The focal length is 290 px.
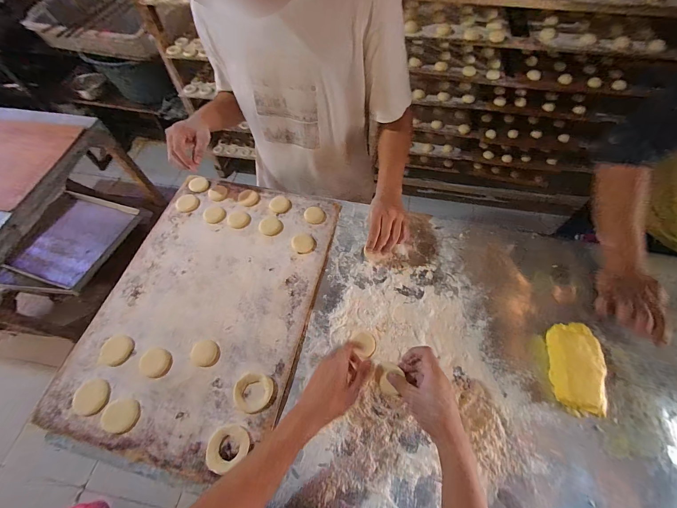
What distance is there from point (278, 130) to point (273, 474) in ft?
2.204

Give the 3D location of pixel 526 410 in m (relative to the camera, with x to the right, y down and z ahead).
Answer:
(0.332, 0.277, 0.521)

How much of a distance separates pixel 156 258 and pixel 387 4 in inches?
27.20

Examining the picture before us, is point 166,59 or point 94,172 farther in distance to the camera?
point 94,172

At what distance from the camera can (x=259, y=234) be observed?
2.319 feet

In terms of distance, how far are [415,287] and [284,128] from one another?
1.560ft

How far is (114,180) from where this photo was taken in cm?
219.1

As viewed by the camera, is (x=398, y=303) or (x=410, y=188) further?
(x=410, y=188)

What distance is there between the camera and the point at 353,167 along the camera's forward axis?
2.588 feet

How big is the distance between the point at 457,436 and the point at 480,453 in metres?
0.153

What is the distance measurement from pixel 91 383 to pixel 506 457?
0.742 m

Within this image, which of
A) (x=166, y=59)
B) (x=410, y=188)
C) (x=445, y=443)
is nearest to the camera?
(x=445, y=443)

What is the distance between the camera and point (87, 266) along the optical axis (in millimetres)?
1477

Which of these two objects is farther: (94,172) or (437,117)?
(94,172)

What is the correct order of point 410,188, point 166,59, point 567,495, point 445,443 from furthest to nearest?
point 410,188, point 166,59, point 567,495, point 445,443

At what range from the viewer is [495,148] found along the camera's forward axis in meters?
1.522

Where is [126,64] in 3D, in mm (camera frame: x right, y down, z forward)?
(-1082, -969, 1506)

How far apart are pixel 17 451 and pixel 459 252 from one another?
2.023m

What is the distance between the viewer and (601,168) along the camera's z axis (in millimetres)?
617

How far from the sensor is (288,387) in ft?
1.790

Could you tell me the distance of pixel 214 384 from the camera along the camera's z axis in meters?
0.543

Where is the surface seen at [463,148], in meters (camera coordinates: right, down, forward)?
(0.661, -0.560, 1.563)

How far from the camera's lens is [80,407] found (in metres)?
0.528
